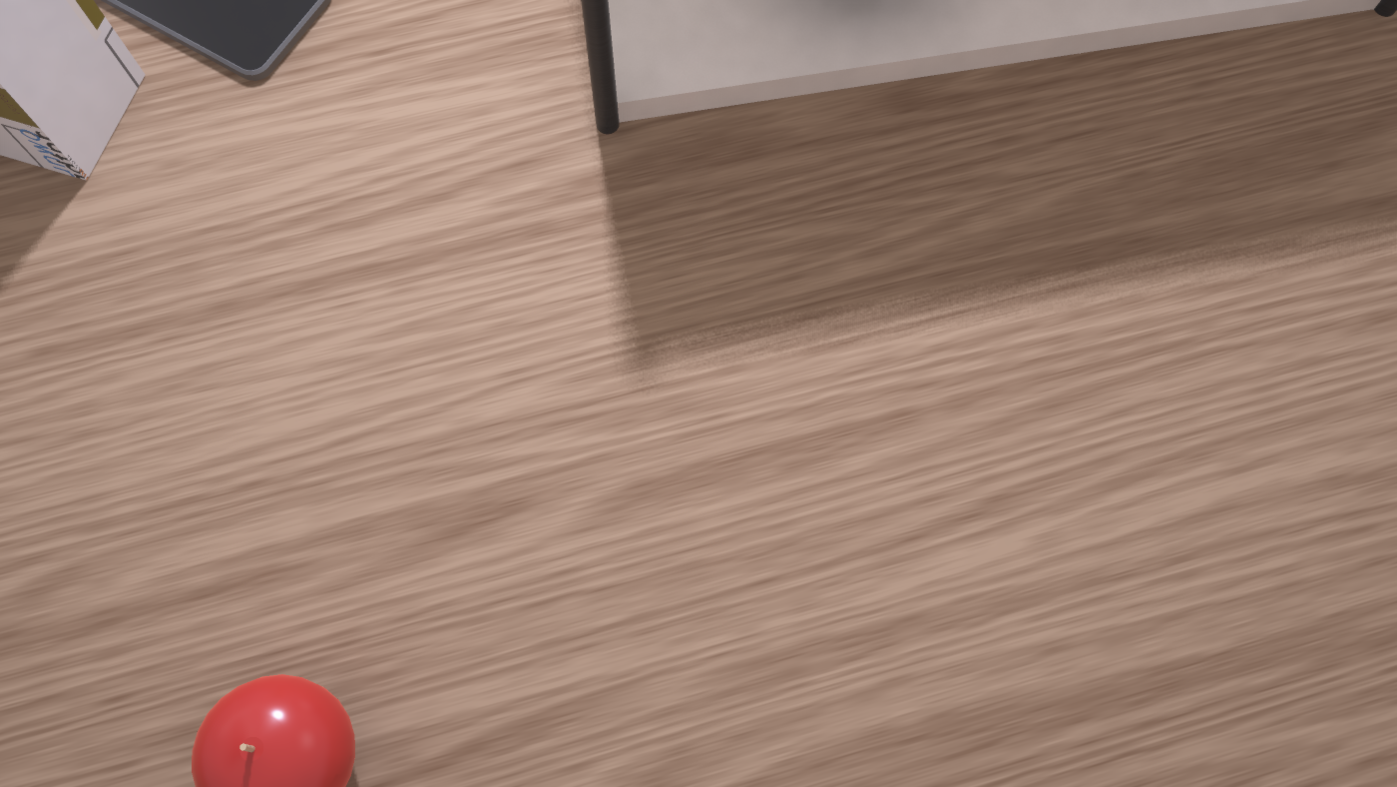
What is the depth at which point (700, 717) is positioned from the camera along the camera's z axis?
1.783ft

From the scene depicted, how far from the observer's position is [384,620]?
557 mm

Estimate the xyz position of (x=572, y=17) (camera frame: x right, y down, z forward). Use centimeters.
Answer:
(-6.9, -20.4, 67.0)

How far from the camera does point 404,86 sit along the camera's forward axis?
654 millimetres

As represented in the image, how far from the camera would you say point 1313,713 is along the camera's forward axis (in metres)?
0.547

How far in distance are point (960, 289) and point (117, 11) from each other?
47.5 cm

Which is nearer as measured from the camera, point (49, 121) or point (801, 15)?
point (49, 121)

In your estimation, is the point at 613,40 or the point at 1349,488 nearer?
the point at 1349,488

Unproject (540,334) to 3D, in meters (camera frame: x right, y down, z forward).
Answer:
(-0.078, -0.029, 0.606)

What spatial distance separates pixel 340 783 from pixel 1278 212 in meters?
0.527

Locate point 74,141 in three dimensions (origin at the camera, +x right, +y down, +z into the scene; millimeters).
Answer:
(-310, -125, 613)

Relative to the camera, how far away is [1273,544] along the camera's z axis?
0.573m

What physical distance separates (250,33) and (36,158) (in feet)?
0.410

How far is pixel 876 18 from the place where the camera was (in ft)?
2.136

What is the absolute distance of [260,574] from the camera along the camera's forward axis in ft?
1.848

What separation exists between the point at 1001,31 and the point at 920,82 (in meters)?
0.049

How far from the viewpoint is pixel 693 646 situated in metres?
0.554

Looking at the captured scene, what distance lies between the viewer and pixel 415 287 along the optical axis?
61.4 centimetres

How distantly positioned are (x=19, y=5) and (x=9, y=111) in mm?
54

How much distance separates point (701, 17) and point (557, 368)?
0.672 feet
